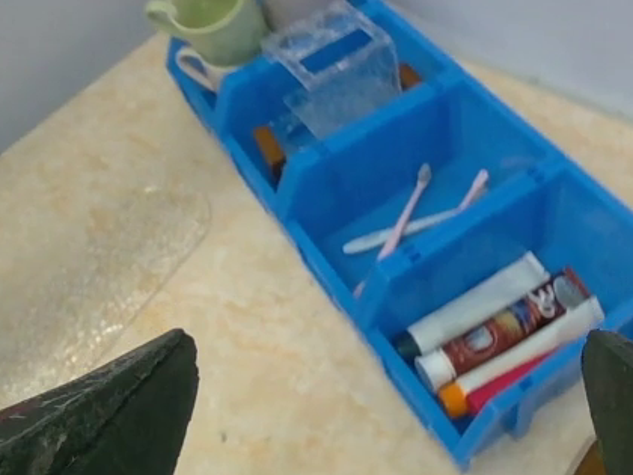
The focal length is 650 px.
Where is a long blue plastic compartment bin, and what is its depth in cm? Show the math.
Position in the image: (544, 213)
Endpoints: (309, 268), (511, 110)
Apparent size = sqrt((511 - 309)^2 + (268 - 110)^2) = 256 px
Physical size: about 24.5 cm
Depth = focal length * physical size / apparent size = 650 * 24.5 / 256 = 62.2 cm
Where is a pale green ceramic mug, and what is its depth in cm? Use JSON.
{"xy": [208, 14], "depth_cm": 73.3}
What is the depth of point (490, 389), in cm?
53.5
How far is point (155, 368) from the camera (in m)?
0.123
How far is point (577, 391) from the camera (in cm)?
58.3
